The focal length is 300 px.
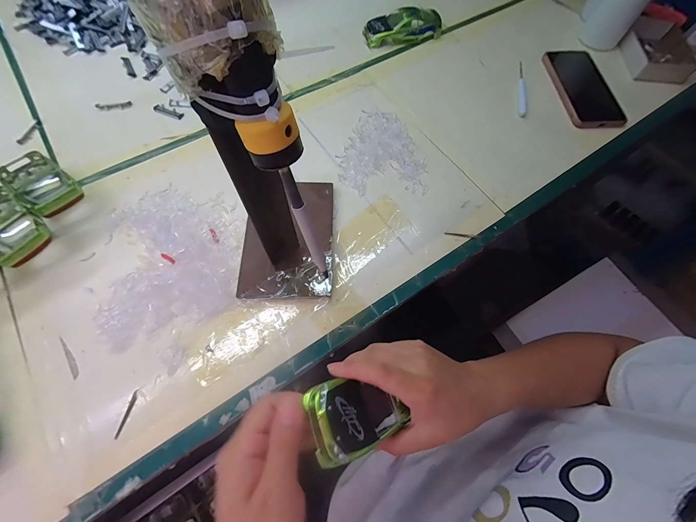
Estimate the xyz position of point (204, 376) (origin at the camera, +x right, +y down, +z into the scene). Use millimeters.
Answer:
(-139, 112, 291)

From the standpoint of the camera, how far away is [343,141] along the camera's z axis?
1.370 feet

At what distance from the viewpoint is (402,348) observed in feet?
0.850

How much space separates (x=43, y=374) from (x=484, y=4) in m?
0.985

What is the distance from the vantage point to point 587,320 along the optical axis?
0.678 metres

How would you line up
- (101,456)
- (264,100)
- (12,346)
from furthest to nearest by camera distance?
(12,346) → (101,456) → (264,100)

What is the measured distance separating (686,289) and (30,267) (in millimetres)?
1127

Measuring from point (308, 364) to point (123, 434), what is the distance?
0.565ft

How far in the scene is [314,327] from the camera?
31.3cm

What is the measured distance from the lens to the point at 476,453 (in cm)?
33.8

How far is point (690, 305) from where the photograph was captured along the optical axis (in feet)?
2.139

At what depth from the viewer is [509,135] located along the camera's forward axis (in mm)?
462

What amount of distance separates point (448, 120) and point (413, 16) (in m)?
0.194

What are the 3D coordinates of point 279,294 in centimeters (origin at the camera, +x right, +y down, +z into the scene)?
(-7.3, 3.5, 32.0)

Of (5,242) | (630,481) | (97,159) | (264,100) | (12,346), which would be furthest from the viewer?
(97,159)

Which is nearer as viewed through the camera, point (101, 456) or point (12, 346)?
point (101, 456)

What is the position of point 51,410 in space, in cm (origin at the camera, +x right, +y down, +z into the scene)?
(-27.1, 13.7, 27.4)

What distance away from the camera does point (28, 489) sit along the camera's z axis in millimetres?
249

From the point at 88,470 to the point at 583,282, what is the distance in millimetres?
858

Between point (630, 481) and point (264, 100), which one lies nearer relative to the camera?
point (264, 100)

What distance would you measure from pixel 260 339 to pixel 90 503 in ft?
0.601

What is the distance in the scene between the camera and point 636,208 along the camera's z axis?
95.3cm

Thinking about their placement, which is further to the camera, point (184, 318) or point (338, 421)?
point (184, 318)
